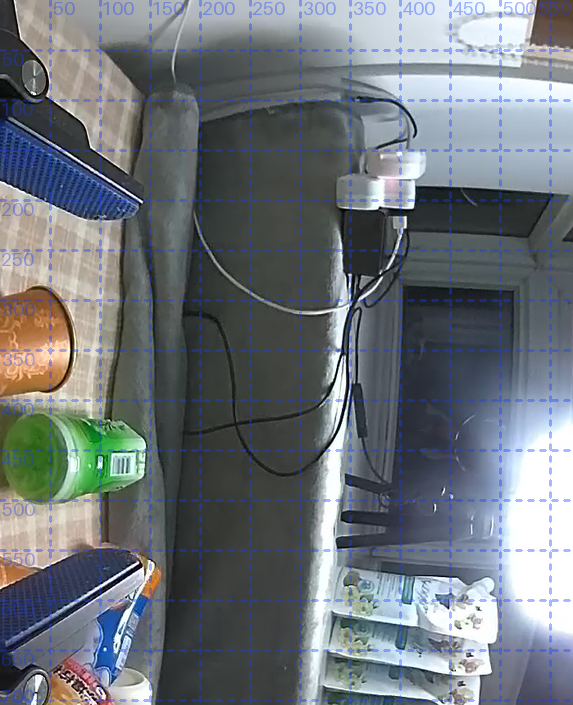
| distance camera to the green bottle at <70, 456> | 30.5cm. |
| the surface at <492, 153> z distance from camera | 62.2cm. |
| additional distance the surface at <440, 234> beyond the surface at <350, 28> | 70.7cm. |
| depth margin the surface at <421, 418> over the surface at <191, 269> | 71.6cm. |
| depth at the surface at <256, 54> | 47.7cm. |
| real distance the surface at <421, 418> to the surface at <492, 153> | 74.5cm. |
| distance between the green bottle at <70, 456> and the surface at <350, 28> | 45.7cm. |
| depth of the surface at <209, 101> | 52.1cm. |
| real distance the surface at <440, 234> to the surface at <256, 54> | 76.4cm. |
